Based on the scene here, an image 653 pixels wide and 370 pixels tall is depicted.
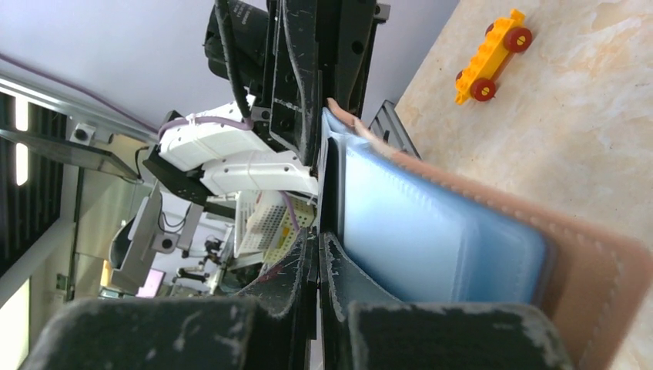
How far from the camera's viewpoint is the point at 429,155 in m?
0.505

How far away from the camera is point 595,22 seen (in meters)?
0.309

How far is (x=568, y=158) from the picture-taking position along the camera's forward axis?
288 millimetres

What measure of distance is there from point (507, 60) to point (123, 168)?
30.77 inches

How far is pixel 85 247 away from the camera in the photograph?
3.933 meters

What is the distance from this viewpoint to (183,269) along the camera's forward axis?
283.5 centimetres

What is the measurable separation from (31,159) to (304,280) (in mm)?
3802

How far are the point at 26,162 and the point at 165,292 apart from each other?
1631 millimetres

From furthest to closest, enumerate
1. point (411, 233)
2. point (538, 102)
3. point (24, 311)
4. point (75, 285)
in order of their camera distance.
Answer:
point (75, 285) → point (24, 311) → point (538, 102) → point (411, 233)

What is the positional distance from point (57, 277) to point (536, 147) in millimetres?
4986

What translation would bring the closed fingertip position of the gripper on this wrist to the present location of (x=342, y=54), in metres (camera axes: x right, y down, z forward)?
(0.013, -0.099, 0.046)

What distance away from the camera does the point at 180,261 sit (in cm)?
308.6

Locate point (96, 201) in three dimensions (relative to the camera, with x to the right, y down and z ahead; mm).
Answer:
(-2610, 162, 3739)

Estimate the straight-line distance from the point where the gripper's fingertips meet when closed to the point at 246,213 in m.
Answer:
1.022

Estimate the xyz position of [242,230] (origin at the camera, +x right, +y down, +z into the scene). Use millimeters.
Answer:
(-268, 139, 1063)

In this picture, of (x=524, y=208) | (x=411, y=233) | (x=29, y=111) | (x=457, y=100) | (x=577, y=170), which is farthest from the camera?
(x=29, y=111)

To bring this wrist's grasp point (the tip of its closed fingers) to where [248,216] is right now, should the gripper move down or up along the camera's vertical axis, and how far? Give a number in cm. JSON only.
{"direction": "down", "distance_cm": 7.6}

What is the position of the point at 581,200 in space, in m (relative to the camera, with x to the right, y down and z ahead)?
(0.206, 0.011, 0.266)

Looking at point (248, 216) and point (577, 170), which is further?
point (248, 216)

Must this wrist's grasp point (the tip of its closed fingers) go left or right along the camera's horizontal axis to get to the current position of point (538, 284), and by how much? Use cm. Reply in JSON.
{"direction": "right", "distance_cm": 4.2}

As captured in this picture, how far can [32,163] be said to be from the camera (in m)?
2.910

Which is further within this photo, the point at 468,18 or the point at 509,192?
the point at 468,18

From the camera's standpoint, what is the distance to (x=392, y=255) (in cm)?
10.1

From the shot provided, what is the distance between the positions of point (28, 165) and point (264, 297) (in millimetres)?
3824

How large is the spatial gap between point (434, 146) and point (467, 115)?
2.70 inches

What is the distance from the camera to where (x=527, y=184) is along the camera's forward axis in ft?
1.049
